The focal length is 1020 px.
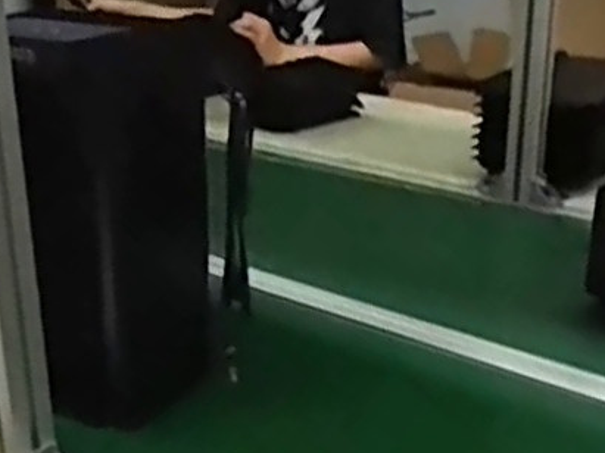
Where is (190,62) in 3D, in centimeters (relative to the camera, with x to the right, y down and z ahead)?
(-11.6, -16.7, 104.4)

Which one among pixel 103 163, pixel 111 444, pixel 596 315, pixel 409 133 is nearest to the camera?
pixel 111 444

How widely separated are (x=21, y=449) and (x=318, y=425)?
0.874 ft

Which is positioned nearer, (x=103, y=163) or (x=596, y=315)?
(x=103, y=163)

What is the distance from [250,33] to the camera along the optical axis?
208.3 cm

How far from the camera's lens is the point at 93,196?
37.34 inches

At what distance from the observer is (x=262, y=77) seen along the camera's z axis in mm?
2012

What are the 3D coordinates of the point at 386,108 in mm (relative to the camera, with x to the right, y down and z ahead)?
(152, -218, 1927)

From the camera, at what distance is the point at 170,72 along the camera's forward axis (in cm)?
100.7

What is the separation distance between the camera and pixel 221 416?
904 millimetres

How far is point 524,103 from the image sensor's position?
1436mm

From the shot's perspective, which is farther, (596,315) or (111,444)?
(596,315)

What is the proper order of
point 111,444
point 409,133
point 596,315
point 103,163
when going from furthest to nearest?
point 409,133 → point 596,315 → point 103,163 → point 111,444

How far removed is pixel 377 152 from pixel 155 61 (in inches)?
33.43

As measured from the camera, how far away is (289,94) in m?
1.991

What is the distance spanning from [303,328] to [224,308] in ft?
0.245

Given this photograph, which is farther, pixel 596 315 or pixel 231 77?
pixel 231 77

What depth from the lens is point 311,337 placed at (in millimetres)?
922

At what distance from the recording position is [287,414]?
0.910m

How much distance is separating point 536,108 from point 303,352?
68.0cm

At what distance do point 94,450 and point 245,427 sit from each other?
0.446 feet

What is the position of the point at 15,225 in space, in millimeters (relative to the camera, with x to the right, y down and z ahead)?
(-222, -1, 771)

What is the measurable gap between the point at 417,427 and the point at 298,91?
1.174 meters
